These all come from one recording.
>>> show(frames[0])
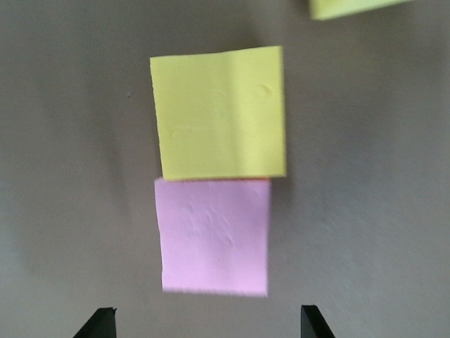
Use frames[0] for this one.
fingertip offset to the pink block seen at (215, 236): right by 0.3 cm, up by 3.7 cm and forward by 1.1 cm
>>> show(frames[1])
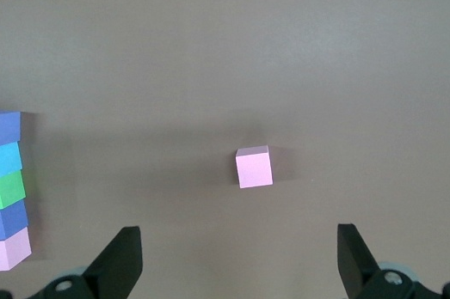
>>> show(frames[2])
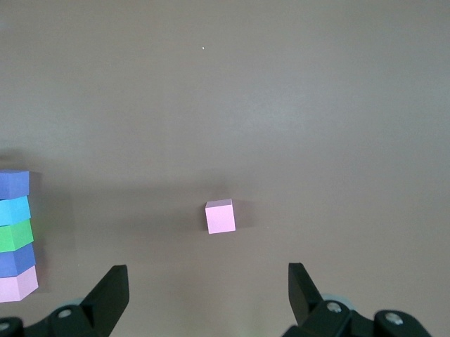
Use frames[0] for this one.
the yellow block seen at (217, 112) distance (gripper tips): 10.1 cm
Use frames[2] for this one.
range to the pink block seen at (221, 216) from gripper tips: 44.3 cm
